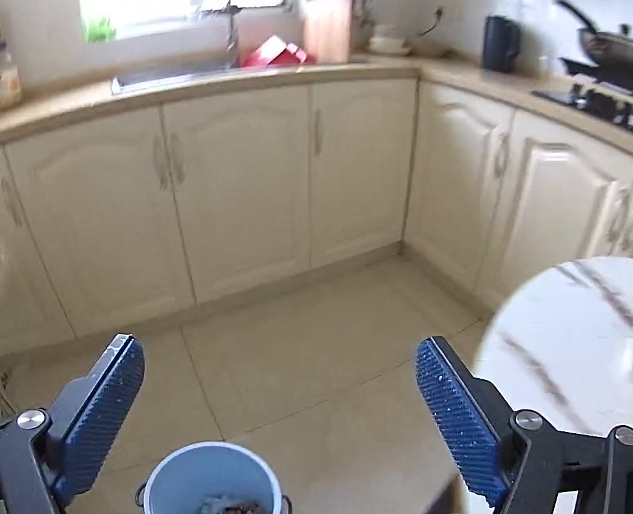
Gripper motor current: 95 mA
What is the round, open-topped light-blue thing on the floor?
It is a plastic bin or bucket with some rubbish in it.

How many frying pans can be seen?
There is one frying pan.

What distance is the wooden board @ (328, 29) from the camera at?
125.2 centimeters

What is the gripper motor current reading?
95 mA

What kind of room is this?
A kitchen

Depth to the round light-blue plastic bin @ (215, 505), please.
75.2 centimeters

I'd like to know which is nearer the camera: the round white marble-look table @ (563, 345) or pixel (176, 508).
the round white marble-look table @ (563, 345)

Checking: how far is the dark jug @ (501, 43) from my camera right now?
130.1 centimeters

